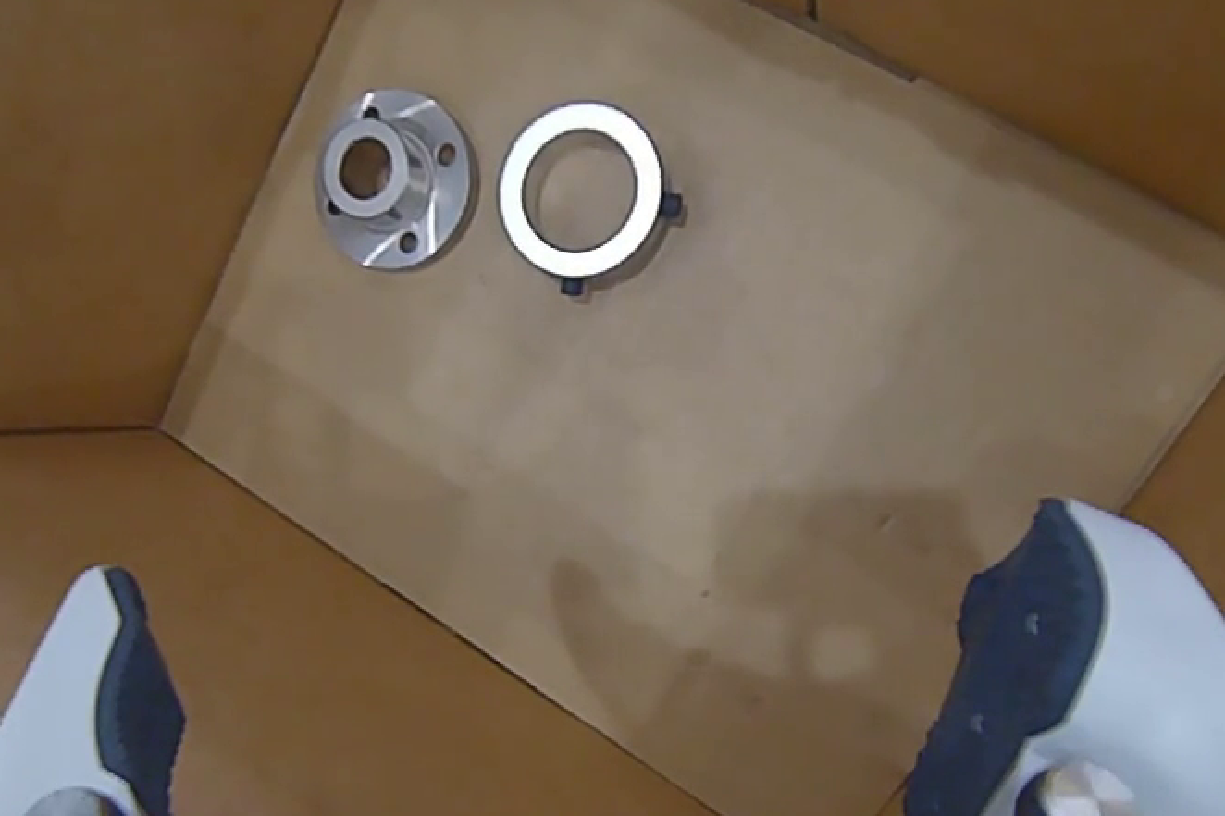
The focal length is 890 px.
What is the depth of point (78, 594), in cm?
10.9
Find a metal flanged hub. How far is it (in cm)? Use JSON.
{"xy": [391, 176], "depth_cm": 29.2}
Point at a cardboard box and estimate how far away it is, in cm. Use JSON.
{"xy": [1198, 130], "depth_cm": 18.5}
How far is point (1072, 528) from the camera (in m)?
0.10
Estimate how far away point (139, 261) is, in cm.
27.7
